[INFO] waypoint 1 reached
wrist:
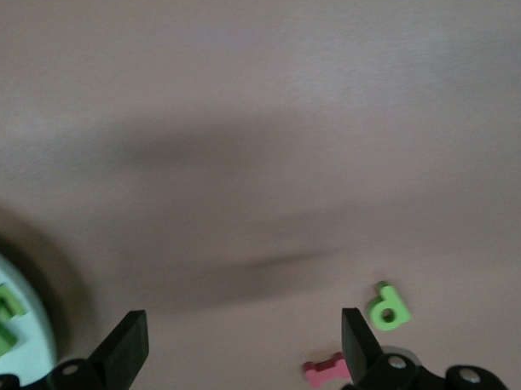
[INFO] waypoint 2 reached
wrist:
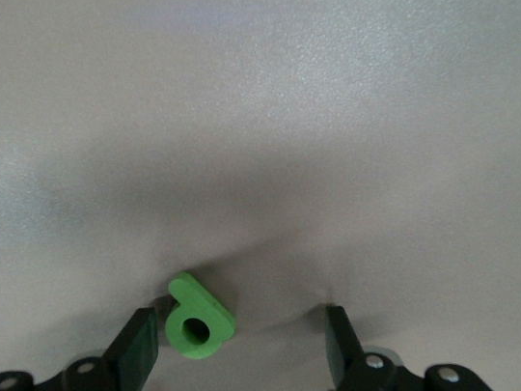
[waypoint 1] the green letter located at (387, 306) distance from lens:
0.22m
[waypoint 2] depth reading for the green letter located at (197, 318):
0.15m
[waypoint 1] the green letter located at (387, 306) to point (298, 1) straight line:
0.20m
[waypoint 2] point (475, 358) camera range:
0.16m
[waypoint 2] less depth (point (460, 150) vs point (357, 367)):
Point (357, 367)
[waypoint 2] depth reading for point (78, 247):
0.15m
